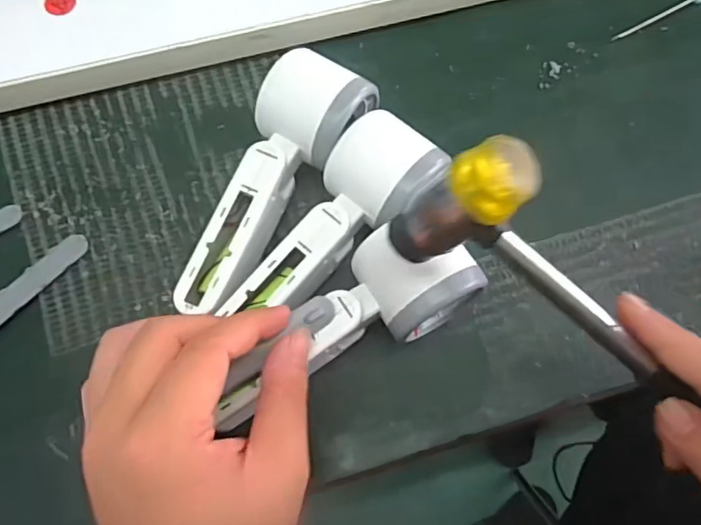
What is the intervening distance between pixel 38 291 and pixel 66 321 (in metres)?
0.025

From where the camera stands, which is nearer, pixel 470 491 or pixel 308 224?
pixel 308 224

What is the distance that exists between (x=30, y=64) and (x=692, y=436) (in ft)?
1.344

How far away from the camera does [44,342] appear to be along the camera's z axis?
34.0 cm

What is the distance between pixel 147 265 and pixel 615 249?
28.5 centimetres

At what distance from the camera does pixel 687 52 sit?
0.390m

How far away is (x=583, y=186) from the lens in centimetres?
36.4

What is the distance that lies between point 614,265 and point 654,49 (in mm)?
165

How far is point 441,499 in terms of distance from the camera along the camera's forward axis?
1.038 meters

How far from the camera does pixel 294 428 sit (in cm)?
26.2

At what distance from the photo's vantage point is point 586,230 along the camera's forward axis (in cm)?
35.0

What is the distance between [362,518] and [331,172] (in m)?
0.899

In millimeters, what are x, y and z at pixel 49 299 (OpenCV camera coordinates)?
(-176, 22, 347)

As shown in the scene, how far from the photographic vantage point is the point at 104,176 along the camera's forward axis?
14.58 inches

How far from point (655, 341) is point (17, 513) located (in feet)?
1.128

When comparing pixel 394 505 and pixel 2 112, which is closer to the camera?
pixel 2 112

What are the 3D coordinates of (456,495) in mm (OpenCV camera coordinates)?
(192, 421, 1028)

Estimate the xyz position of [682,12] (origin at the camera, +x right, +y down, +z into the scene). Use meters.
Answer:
(0.236, -0.178, 0.397)

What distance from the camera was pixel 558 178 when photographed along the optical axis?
0.364 meters

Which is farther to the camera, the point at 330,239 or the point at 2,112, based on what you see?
the point at 2,112

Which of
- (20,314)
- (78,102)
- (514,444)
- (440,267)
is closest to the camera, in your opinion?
(440,267)

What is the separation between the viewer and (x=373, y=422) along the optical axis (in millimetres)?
323

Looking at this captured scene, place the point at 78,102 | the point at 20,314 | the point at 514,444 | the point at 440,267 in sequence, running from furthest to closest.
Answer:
the point at 514,444 > the point at 78,102 > the point at 20,314 > the point at 440,267
